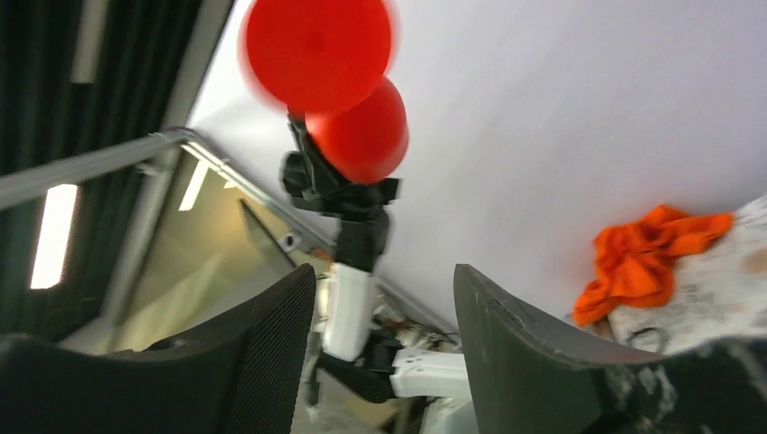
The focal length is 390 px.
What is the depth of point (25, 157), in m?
1.93
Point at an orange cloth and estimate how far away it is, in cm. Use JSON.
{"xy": [640, 248], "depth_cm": 65.7}
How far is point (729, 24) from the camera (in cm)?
55.6
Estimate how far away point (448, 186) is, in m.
0.78
